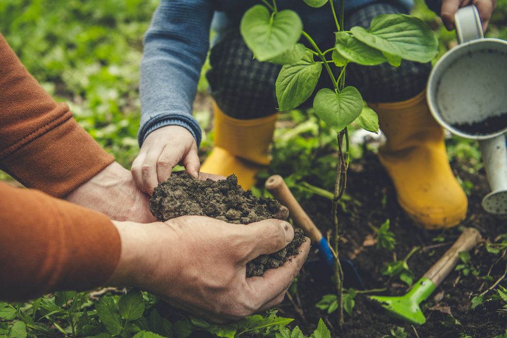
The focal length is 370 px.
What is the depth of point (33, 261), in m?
0.26
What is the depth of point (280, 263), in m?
0.37
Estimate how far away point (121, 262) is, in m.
0.29
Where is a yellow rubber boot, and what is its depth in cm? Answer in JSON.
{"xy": [420, 163], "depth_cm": 55.5}
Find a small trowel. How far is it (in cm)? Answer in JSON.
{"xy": [313, 234], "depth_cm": 42.8}
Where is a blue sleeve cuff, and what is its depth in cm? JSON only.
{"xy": [171, 121], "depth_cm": 44.1}
